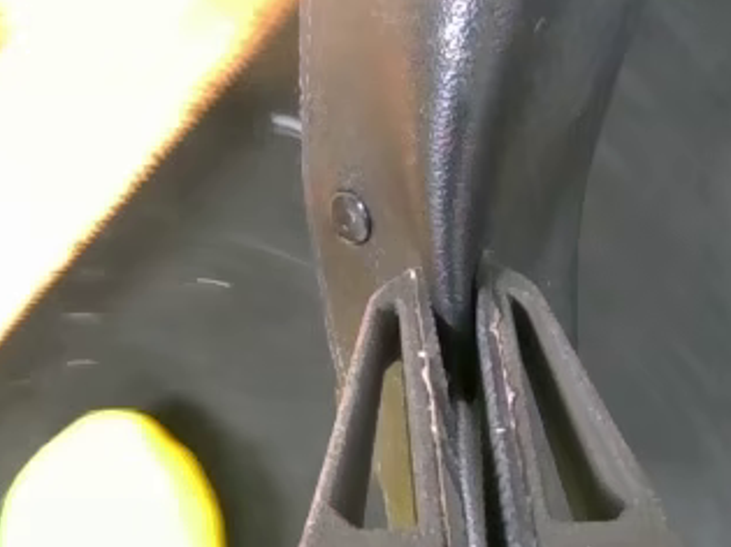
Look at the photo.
Distance from camera: which is greater, the spot at 5,314 or the spot at 708,42?
Between the spot at 5,314 and the spot at 708,42, the more distant from the lens is the spot at 5,314.
I'm checking: the spot at 247,290 further than 150 millimetres from the camera? Answer yes or no.
yes
Tell me the distance between the camera and the spot at 298,302.
In this image, the depth of the spot at 298,302 is roughly 266 millimetres.
